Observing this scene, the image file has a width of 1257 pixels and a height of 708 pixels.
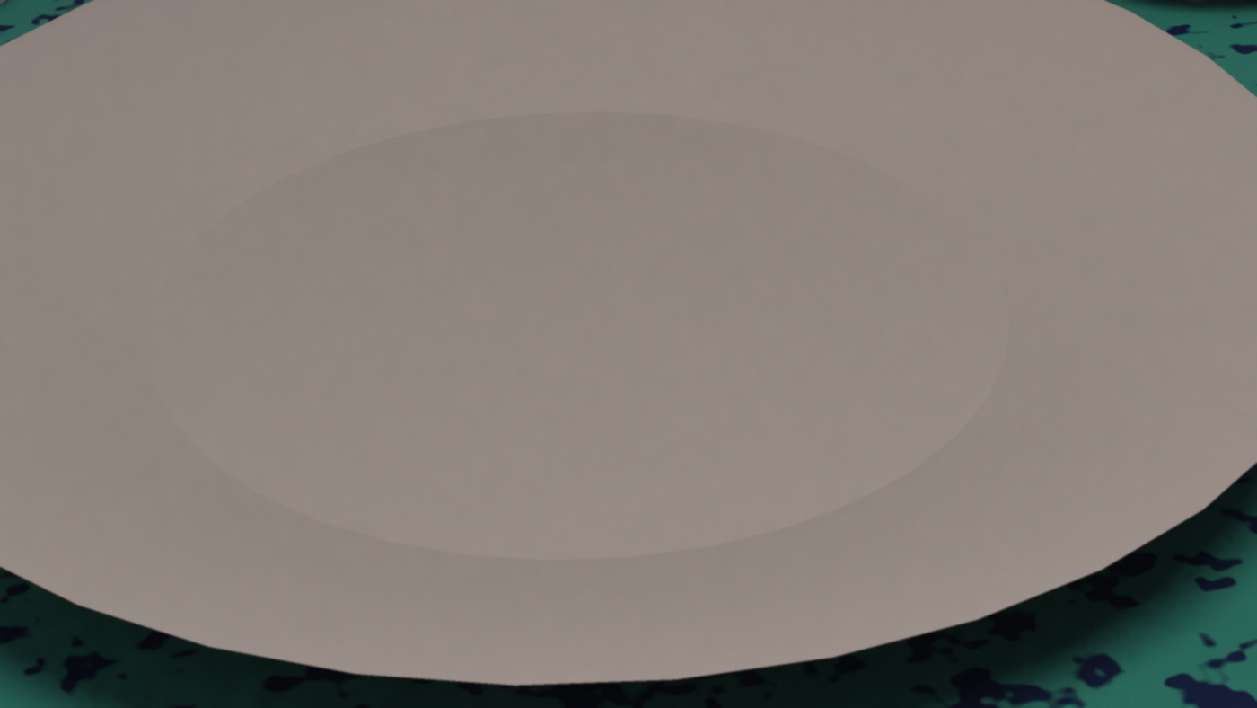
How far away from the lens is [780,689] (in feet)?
1.512

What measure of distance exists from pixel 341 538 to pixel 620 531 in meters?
0.037

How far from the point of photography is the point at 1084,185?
550 millimetres

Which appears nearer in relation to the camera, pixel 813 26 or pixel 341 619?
pixel 341 619

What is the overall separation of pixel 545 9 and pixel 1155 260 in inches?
4.91

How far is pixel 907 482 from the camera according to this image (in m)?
0.492

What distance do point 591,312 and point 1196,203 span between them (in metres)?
0.092

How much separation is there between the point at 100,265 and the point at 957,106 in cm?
13.8

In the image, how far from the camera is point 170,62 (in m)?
0.583

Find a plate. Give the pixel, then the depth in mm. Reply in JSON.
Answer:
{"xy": [610, 321], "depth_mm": 531}

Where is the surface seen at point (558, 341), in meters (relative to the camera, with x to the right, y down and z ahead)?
(-0.010, -0.002, 0.526)

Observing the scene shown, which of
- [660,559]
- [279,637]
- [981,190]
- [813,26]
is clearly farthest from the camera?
[813,26]

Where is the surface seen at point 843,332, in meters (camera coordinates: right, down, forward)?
(0.031, -0.003, 0.527)

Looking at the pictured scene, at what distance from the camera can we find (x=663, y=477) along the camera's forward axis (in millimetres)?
496

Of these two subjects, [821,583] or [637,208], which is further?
[637,208]

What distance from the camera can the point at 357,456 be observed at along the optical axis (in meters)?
0.501

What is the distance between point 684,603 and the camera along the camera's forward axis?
17.98 inches

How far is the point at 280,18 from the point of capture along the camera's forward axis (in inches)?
23.43
